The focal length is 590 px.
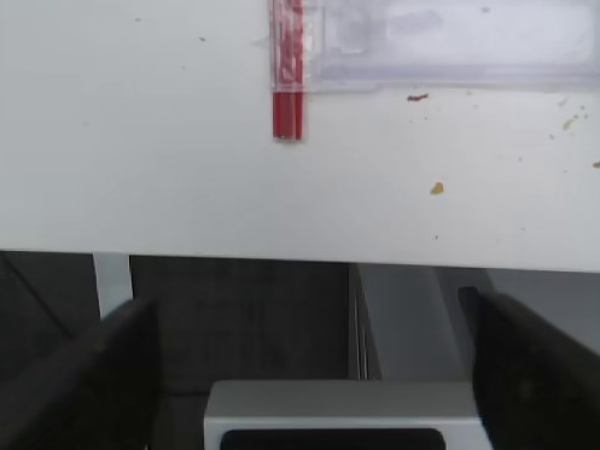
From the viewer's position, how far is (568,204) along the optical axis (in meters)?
0.21

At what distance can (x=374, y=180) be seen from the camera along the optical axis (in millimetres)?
213

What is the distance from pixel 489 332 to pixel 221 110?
5.14 inches

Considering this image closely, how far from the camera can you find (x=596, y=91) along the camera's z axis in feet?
0.64

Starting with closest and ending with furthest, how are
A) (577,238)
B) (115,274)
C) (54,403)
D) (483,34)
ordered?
(54,403), (483,34), (577,238), (115,274)

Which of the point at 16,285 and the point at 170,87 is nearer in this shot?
the point at 170,87

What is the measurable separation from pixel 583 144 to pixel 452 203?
4.8cm

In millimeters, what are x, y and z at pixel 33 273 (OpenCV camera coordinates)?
(-500, 90, 1135)

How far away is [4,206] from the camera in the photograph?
0.23 metres

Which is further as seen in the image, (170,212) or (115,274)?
(115,274)

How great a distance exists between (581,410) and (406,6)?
0.481 ft

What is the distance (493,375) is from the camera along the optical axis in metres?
0.11

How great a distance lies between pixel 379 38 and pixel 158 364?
0.418 ft

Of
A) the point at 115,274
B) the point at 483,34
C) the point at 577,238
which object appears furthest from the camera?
the point at 115,274

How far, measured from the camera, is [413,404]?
22.6cm

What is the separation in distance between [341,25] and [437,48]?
33 millimetres

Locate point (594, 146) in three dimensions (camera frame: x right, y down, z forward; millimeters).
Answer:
(102, -27, 202)

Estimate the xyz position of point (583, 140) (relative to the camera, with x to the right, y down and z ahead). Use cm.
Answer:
(9.8, -2.9, 20.2)

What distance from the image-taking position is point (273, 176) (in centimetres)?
21.5

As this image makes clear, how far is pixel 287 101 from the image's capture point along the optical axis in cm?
20.4

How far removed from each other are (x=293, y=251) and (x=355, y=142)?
4.8 cm

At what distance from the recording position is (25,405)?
0.08m

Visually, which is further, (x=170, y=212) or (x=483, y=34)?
(x=170, y=212)
